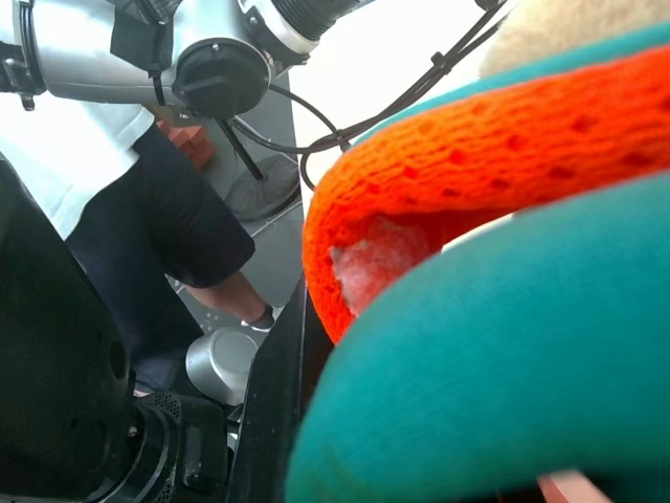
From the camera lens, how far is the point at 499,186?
56 mm

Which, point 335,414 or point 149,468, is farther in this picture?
point 149,468

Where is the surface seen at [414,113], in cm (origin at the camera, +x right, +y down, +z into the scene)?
(1.2, -1.9, 5.7)

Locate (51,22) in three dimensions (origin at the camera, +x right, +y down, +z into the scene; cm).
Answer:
(-16.8, -13.8, 24.8)

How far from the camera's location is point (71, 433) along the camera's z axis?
0.25 meters

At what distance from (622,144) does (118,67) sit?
292 millimetres

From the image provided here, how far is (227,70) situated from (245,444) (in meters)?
0.24

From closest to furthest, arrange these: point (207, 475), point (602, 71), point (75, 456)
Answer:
point (602, 71) < point (75, 456) < point (207, 475)

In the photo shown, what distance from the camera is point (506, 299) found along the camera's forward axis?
0.05m

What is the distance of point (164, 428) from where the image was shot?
36.1cm

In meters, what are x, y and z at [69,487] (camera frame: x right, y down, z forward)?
(-0.160, 0.146, 0.252)

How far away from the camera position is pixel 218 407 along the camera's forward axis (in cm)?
45.0

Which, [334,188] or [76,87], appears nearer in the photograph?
[334,188]

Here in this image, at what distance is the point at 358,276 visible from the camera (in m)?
0.07

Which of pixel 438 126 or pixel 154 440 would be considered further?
pixel 154 440

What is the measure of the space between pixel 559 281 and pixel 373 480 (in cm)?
3.3

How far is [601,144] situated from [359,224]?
0.03 metres

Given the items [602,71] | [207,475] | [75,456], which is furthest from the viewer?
[207,475]

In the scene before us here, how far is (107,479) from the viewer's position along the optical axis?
0.972 ft

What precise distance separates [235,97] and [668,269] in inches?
10.59

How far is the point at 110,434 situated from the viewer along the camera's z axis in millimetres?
286

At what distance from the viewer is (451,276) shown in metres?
0.05

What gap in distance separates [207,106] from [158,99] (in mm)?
35
